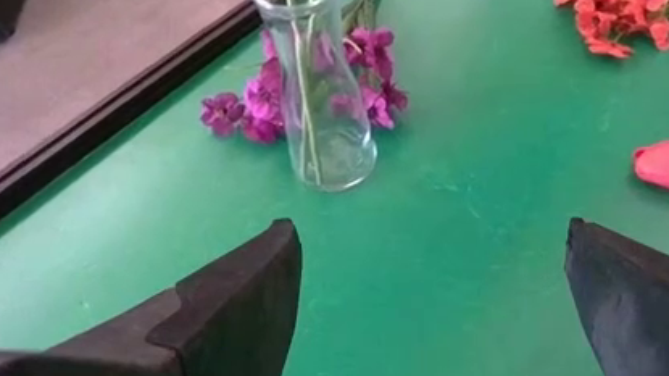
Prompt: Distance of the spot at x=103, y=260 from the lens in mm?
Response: 357 millimeters

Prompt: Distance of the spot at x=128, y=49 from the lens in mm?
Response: 1921 millimeters

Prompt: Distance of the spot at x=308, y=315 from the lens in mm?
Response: 309 millimeters

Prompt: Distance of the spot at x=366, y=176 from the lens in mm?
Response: 361 millimeters

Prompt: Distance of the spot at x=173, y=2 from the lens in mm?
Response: 2064 millimeters

